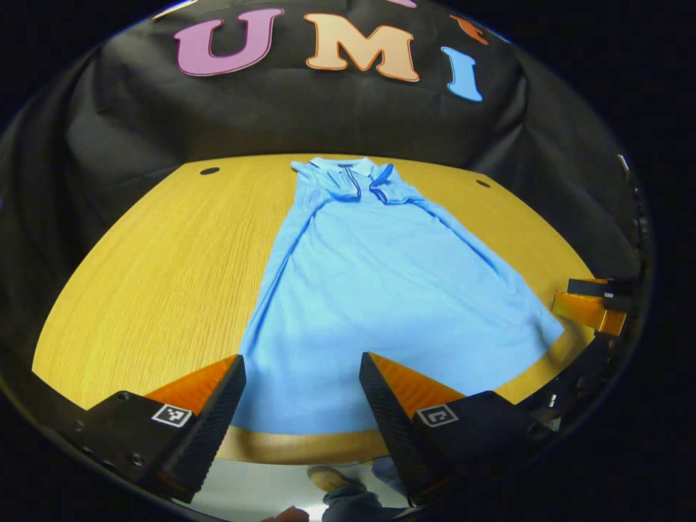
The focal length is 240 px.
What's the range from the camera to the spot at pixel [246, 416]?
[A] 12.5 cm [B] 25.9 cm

A

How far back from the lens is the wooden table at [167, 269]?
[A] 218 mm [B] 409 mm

A

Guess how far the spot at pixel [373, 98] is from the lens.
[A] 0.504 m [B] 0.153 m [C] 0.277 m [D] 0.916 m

A

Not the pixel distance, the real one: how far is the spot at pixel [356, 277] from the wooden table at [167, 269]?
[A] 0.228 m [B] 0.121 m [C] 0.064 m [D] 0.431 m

A

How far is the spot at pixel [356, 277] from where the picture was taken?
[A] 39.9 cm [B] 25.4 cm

B

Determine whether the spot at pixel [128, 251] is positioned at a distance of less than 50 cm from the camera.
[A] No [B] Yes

B

